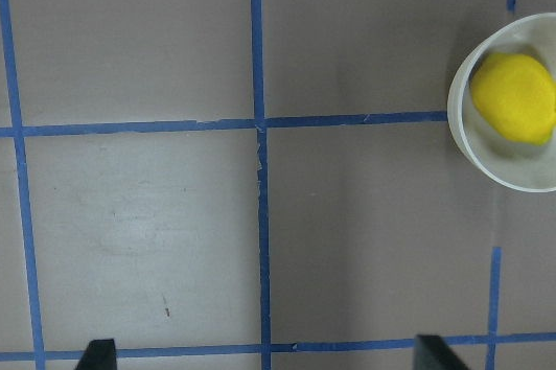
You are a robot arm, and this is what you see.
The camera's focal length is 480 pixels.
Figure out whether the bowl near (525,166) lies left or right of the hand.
right
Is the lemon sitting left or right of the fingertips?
right
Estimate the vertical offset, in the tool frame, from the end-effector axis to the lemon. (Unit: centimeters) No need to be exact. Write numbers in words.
up: ten centimetres
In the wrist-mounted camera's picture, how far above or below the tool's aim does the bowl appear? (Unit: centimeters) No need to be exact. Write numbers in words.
up: three centimetres
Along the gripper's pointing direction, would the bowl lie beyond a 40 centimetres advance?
no
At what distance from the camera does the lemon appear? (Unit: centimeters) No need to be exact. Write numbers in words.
forty-two centimetres
